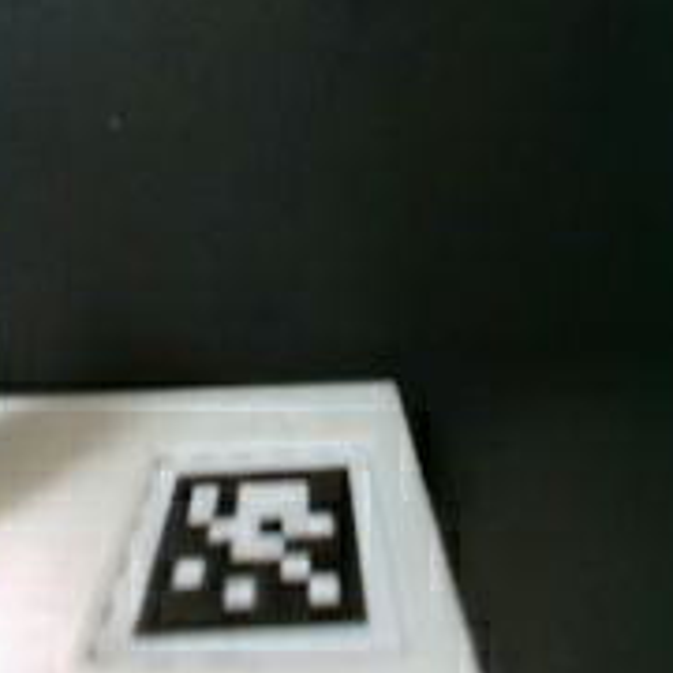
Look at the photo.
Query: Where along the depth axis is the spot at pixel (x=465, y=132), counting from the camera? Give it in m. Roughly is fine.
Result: 0.08 m
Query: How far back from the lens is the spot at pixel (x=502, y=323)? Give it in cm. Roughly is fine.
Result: 9 cm
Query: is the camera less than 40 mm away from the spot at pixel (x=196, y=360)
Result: no
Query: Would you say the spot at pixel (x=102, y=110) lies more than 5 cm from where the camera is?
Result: yes
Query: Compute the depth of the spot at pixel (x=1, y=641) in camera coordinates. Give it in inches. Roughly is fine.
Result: 2 in
